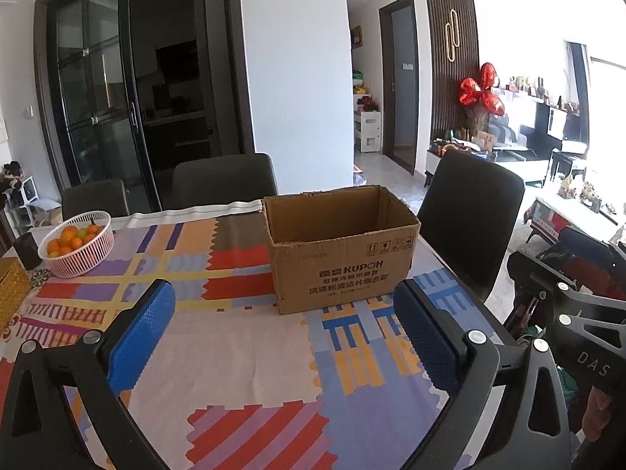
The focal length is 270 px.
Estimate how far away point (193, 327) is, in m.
0.401
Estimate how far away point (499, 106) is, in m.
1.796
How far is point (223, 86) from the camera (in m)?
1.476
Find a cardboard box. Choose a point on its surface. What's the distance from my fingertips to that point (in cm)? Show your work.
Where the fingertips would meet: pixel (283, 275), depth ≈ 13.1 cm
Cardboard box: pixel (338, 246), depth ≈ 35.8 cm
Ahead = object depth - fingertip depth = 35.8 - 13.1 = 22.7 cm
Right of the fingertips ≈ 7.6 cm
Down from the fingertips ≈ 2.1 cm
Distance = sqrt(ahead^2 + right^2 + down^2) = sqrt(22.7^2 + 7.6^2 + 2.1^2) = 24.0 cm
